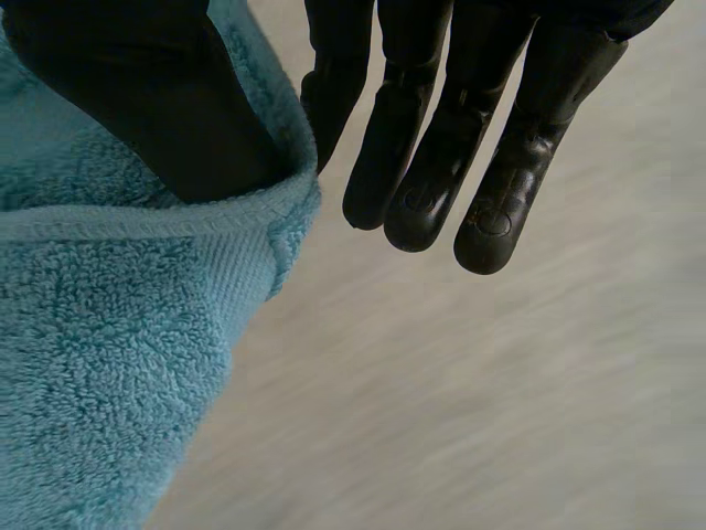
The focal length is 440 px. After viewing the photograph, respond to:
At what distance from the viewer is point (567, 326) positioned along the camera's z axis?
50.2cm

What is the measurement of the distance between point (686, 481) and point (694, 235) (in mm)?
295

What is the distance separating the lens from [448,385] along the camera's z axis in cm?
51.4

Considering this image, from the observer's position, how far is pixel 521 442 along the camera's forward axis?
1.700 ft

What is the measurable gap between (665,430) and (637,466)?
2.18 inches

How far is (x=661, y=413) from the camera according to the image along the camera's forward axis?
20.04 inches

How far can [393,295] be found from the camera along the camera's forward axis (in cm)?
50.3

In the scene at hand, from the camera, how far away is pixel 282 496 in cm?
53.8

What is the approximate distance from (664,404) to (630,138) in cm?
31.3

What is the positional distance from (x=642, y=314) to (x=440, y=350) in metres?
0.236

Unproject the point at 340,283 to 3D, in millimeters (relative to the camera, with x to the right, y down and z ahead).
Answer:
(-10, 25, 505)

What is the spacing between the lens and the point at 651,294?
0.495 metres

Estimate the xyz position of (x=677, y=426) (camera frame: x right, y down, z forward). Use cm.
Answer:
(39.0, 19.6, 51.0)

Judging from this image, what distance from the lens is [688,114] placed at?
473 mm

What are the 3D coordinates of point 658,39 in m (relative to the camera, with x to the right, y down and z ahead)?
(0.334, -0.240, 0.466)

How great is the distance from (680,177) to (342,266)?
391mm

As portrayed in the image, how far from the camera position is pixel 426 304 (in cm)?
50.3

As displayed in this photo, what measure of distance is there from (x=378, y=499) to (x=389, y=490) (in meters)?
0.018
